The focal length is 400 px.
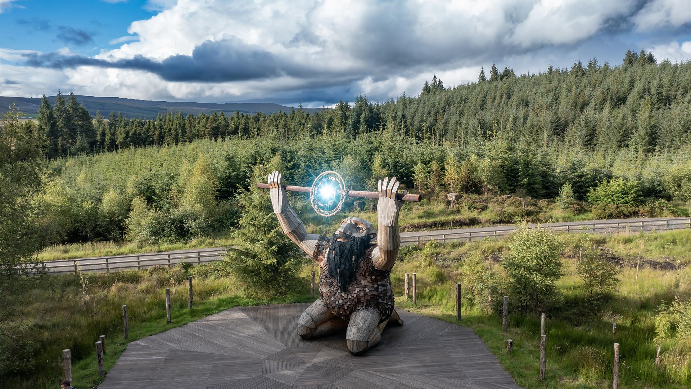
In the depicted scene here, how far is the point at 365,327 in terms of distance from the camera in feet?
28.6

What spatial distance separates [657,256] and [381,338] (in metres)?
17.5

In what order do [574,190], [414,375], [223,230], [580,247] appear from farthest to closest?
1. [574,190]
2. [223,230]
3. [580,247]
4. [414,375]

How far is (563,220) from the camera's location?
2992 centimetres

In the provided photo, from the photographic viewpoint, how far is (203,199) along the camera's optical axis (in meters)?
26.7

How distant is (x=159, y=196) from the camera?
31250 mm

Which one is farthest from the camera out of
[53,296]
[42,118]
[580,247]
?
[42,118]

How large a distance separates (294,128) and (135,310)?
5138cm

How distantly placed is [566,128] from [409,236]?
50.7 meters

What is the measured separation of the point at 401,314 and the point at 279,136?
46.3 metres

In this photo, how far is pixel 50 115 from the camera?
55.2 meters

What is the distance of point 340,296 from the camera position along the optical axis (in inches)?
359

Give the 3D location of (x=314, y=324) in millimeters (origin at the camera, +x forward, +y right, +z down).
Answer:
(9508, -739, 3115)

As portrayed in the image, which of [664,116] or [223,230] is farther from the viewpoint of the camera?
[664,116]

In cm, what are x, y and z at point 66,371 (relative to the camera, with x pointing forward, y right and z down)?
(672, -473, 301)

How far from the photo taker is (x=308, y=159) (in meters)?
32.3

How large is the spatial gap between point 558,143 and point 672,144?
12.7 m

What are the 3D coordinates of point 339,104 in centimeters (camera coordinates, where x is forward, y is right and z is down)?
(6506, -98, -1481)

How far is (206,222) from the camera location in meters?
25.5

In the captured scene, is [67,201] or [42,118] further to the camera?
[42,118]

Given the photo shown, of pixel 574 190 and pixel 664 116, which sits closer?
pixel 574 190

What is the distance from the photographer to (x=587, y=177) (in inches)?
1340

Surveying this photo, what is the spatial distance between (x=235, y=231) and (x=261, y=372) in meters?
5.84
